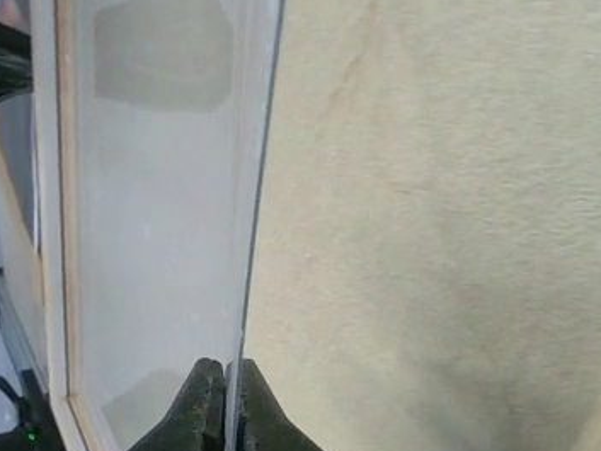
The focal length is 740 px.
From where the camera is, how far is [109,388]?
0.382m

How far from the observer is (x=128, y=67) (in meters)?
0.282

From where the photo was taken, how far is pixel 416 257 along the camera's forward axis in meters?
0.145

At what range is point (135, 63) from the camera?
27.7cm

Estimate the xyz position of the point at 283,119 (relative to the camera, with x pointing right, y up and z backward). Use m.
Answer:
(-0.005, 0.026, -0.185)

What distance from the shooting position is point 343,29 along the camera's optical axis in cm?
15.8

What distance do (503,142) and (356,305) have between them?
5.6 cm

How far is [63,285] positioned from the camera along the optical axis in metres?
0.405

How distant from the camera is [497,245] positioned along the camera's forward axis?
0.414ft

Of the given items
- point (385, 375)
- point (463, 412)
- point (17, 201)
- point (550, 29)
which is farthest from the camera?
point (17, 201)

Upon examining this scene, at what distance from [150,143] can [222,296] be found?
73mm

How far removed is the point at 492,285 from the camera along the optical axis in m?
0.128

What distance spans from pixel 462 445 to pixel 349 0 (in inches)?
3.56

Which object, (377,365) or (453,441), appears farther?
(377,365)

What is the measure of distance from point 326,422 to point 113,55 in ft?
0.599

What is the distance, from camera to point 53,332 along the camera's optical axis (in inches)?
16.50

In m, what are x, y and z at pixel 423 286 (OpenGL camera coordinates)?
(0.023, -0.012, -0.144)

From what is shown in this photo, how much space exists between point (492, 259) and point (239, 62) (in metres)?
0.101

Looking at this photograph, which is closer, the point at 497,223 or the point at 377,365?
the point at 497,223

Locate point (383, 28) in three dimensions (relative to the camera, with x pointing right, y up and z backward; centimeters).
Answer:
(1.5, 3.7, -14.7)

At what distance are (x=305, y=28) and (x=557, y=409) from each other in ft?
0.323

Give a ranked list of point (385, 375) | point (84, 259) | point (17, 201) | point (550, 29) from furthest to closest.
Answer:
point (17, 201)
point (84, 259)
point (385, 375)
point (550, 29)

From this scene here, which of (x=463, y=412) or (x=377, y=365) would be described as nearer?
(x=463, y=412)
